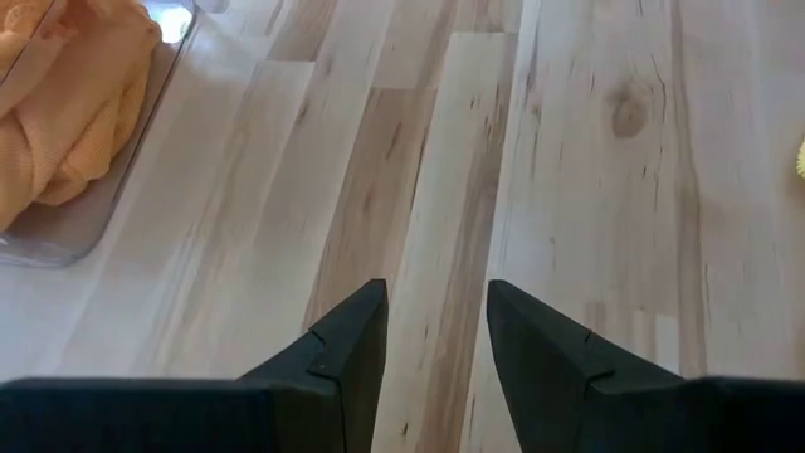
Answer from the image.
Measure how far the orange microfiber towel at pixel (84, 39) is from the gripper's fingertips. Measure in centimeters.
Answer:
The orange microfiber towel at pixel (84, 39) is located 26.1 cm from the end effector's fingertips.
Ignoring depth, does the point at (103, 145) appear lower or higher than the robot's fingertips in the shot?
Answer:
In the shot, the point at (103, 145) appears higher than the robot's fingertips.
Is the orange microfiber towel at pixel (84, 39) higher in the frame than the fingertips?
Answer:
Yes.
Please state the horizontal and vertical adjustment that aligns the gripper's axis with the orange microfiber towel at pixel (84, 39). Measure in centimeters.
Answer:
In the gripper's own frame, pointing the fingers straight at the orange microfiber towel at pixel (84, 39) calls for a shift of 19.4 cm left and 7.9 cm up.
